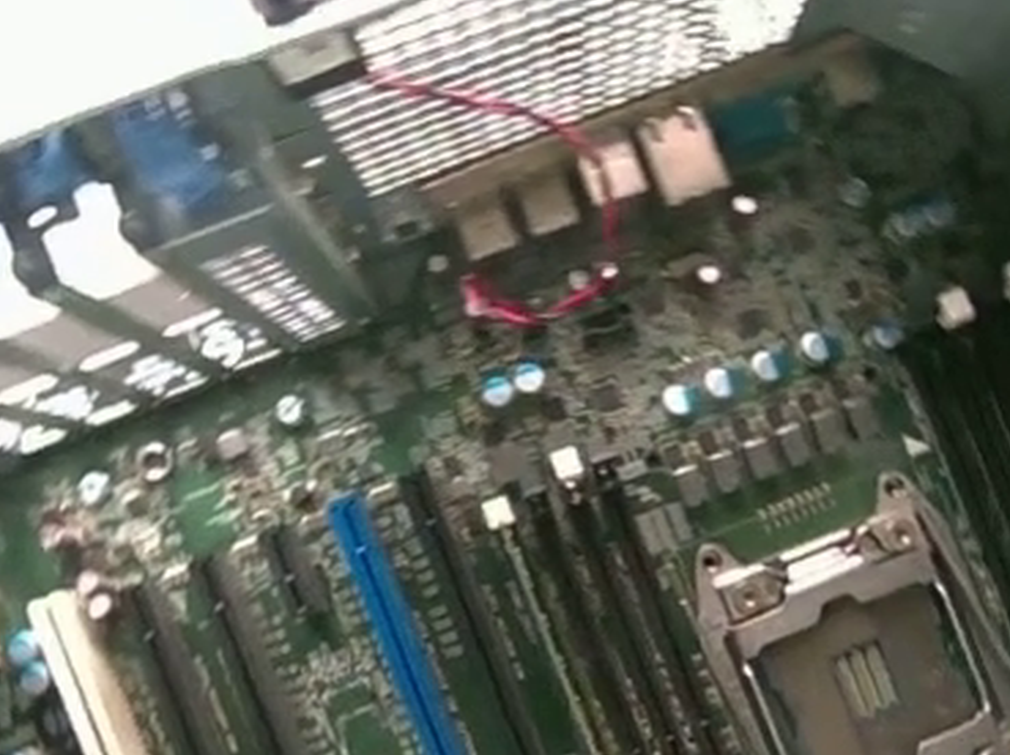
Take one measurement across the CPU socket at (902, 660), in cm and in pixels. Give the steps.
Actual size ≈ 7.5 cm
Edges: (746, 728), (995, 620)
Size in the image = √((995 - 746)² + (728 - 620)²) = 271 px
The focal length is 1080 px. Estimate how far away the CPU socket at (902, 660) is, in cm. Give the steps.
Distance = focal length × actual size / size in the image = 1080 × 7.5 / 271 = 29.9 cm
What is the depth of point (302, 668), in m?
0.30
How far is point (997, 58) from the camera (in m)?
0.26
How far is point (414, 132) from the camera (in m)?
0.24
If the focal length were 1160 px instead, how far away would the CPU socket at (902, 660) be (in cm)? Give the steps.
Distance = focal length × actual size / size in the image = 1160 × 7.5 / 271 = 32.1 cm
